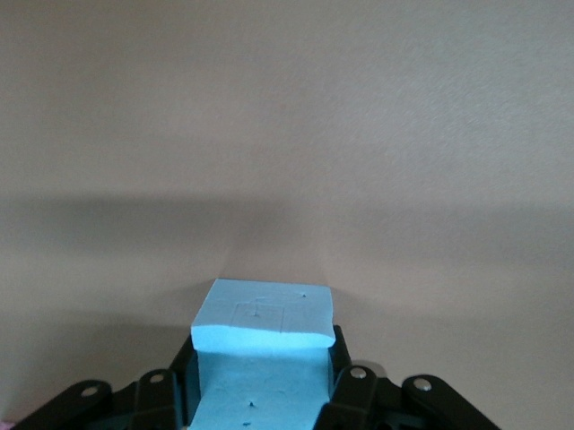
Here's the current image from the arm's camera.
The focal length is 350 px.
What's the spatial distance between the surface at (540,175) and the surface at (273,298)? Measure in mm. 150mm
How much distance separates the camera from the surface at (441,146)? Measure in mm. 176mm
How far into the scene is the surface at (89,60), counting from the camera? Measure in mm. 173mm
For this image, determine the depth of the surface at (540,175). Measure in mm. 177mm
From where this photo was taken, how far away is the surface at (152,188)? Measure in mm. 180mm
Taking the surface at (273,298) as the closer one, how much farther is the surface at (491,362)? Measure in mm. 32mm
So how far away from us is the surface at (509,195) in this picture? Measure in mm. 179mm
